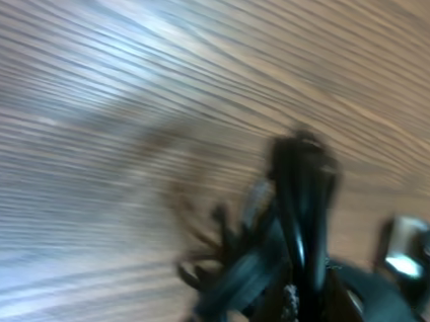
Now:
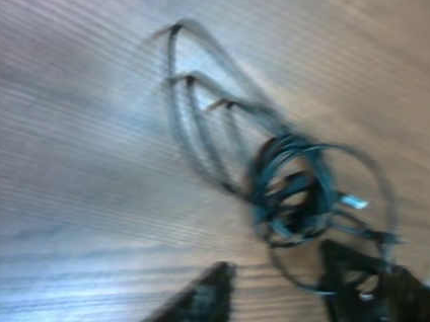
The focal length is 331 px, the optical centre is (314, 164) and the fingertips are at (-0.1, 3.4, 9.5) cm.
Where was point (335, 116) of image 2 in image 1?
[279, 73]
